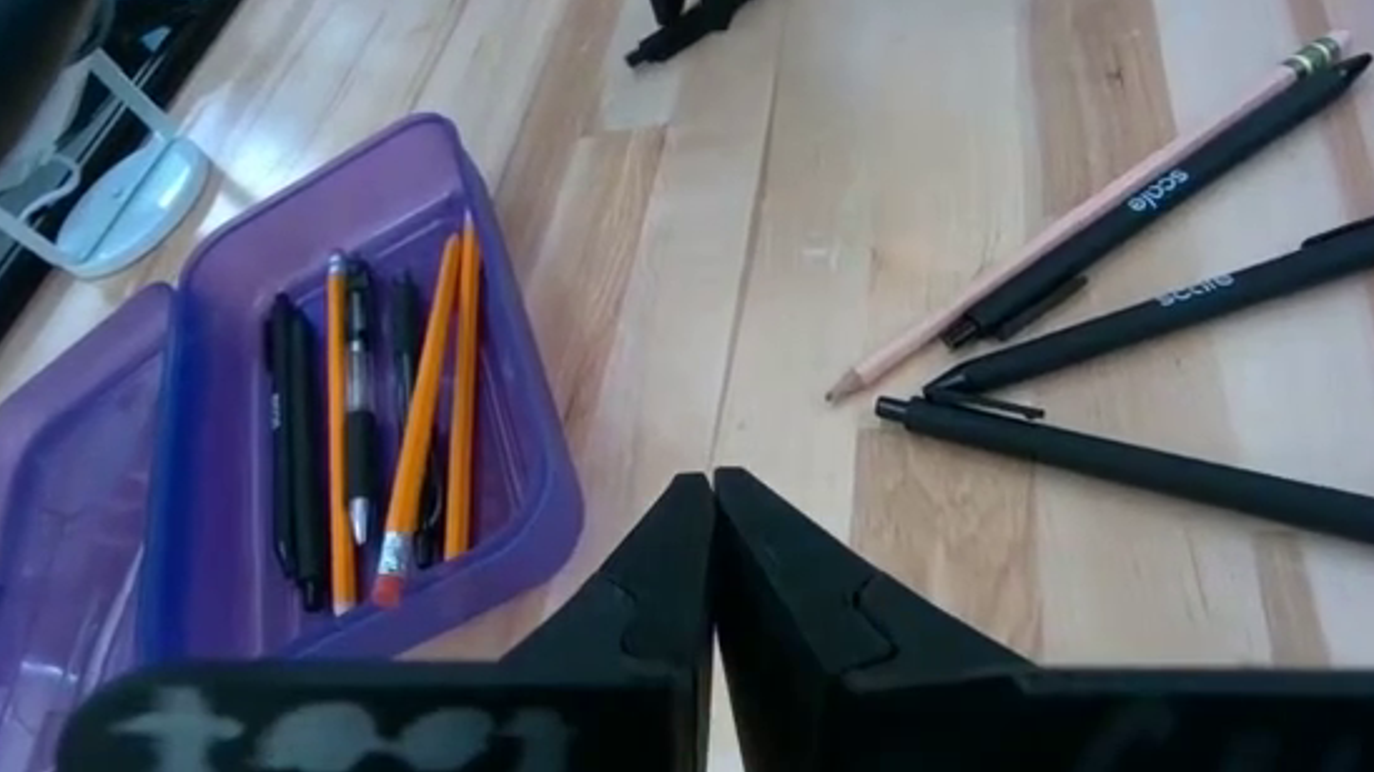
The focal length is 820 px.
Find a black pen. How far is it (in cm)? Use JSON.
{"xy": [1049, 281], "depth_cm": 23.1}
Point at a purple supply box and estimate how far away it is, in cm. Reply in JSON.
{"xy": [106, 575], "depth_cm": 32.7}
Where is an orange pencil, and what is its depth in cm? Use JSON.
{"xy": [465, 402], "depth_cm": 28.8}
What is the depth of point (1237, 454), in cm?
19.4
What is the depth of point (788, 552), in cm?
7.9
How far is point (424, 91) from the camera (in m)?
0.441
